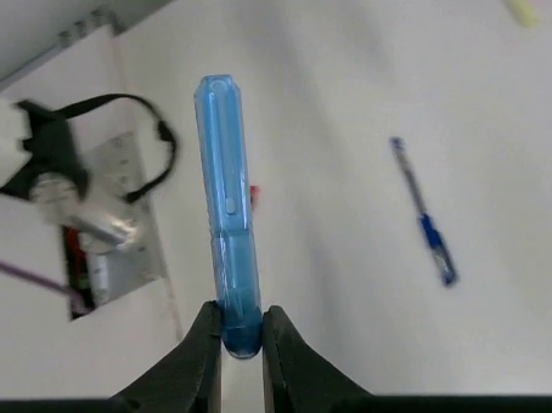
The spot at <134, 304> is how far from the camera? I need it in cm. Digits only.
49.4
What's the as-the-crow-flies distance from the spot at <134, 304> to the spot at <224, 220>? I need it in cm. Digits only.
39.6
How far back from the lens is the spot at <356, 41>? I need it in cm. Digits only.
52.2
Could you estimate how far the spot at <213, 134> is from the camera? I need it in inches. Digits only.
5.4
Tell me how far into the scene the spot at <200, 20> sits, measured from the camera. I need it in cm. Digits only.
62.4
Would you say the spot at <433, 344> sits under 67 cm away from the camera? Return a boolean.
true
